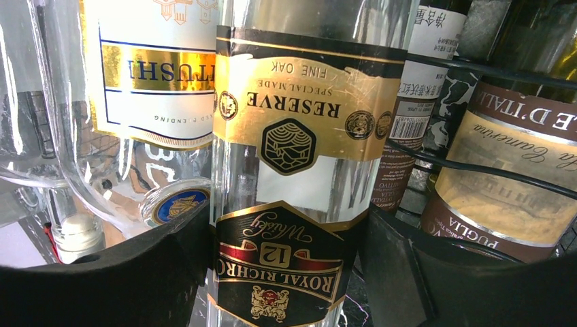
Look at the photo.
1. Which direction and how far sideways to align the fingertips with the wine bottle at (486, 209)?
4.3 inches to the right or so.
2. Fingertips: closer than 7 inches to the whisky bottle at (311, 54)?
yes
